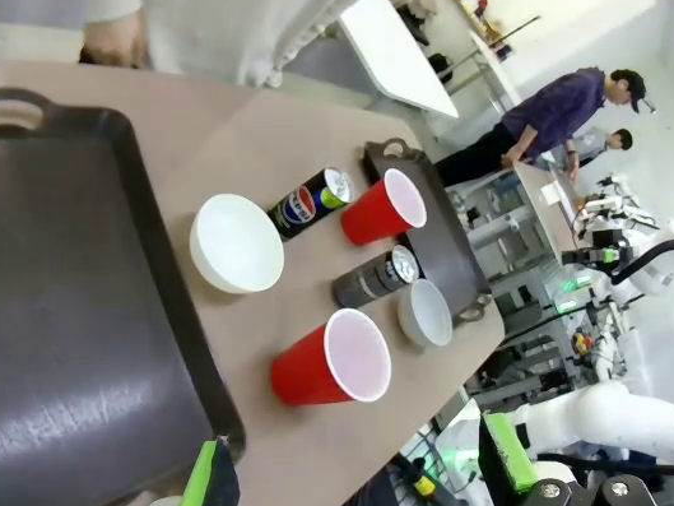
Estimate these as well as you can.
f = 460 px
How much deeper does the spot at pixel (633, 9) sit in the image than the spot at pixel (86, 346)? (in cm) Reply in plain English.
241.5 cm more distance.
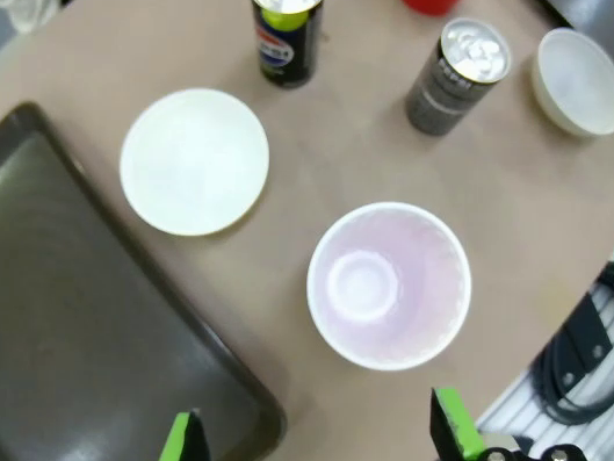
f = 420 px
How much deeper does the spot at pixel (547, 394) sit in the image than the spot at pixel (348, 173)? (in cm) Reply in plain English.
18.1 cm more distance.
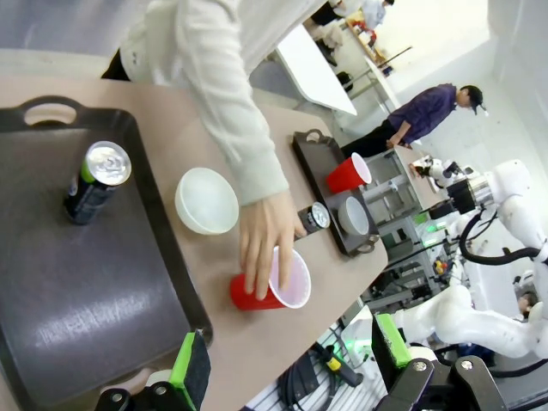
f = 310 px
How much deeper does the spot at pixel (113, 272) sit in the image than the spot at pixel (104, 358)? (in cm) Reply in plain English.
6.5 cm more distance.
